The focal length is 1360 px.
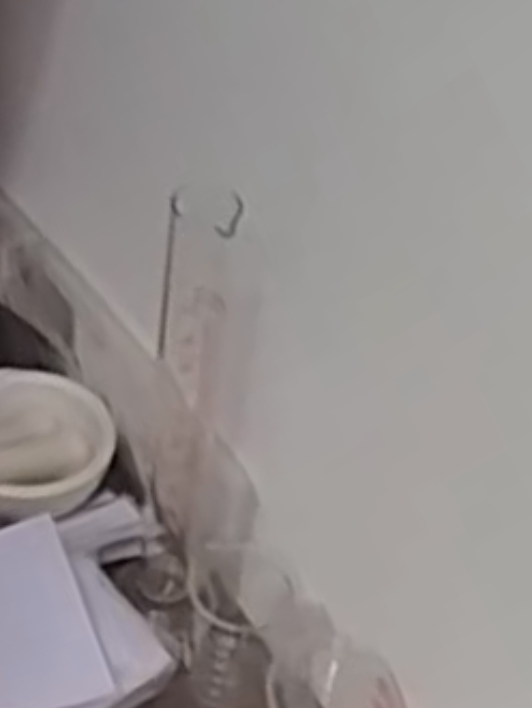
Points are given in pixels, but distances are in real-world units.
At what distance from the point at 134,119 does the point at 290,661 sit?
30.7 cm

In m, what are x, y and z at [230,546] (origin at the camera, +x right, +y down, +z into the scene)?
(-0.018, 0.099, 0.695)

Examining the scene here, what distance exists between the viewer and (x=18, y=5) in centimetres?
66.9

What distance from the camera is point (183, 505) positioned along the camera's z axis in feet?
2.31

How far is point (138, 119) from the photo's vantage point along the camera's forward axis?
0.76 meters

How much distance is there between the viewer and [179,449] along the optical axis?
27.08 inches

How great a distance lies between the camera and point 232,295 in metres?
0.62

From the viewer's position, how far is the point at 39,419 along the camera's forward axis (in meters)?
0.81

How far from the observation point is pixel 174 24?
2.336 feet

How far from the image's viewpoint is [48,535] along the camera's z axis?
2.337 ft

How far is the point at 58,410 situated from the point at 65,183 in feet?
0.44

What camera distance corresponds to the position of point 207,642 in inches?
27.60

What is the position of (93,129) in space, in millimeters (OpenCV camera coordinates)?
(-96, -124, 758)

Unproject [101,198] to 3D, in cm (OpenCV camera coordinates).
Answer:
(-9.7, -9.2, 80.5)
